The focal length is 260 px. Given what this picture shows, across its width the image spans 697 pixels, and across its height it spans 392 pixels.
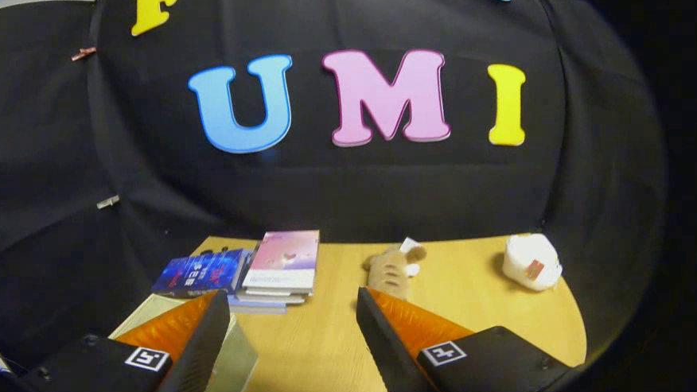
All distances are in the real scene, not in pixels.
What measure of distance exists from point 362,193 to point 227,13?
2.628 feet

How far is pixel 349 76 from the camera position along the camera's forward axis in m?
0.666

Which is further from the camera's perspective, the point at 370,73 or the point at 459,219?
the point at 459,219

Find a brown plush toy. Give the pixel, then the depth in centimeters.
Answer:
(392, 270), 58.6 centimeters

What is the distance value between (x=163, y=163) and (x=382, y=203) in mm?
790

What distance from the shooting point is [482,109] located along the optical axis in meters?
0.704

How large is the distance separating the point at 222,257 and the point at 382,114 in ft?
2.114

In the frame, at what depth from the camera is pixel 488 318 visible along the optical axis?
0.466 m

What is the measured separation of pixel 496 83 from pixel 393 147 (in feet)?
1.450

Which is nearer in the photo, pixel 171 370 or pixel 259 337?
pixel 171 370

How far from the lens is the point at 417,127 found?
2.394 ft

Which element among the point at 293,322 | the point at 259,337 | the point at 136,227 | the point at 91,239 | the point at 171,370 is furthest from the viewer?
the point at 136,227

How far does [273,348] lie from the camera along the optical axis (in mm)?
432

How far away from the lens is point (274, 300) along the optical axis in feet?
1.707

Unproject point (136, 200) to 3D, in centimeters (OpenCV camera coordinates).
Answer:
(-84.1, 2.7, 79.7)

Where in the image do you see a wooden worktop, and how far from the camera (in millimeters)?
(319, 372), 377 millimeters

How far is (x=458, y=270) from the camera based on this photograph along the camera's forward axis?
0.655m

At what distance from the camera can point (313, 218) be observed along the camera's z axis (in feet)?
2.791

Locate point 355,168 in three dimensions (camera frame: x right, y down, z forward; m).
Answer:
(0.022, -0.092, 0.781)
